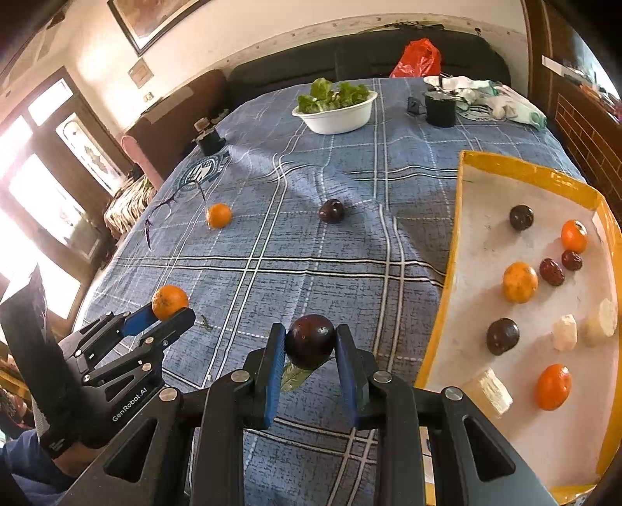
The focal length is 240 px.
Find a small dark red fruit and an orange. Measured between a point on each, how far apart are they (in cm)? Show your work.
Small dark red fruit: at (311, 338), depth ≈ 11.0 cm
Orange: at (169, 299), depth ≈ 17.2 cm
Gap in the image plane ≈ 11.6 cm
Depth gap = 17.2 - 11.0 = 6.2 cm
Total distance = √(gap in the image plane² + depth gap²) = √(11.6² + 6.2²) = 13.2 cm
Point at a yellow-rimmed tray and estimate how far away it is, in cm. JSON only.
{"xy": [482, 241], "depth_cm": 18.4}
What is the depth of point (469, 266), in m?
0.180
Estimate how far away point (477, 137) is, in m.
0.264
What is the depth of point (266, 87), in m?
1.295
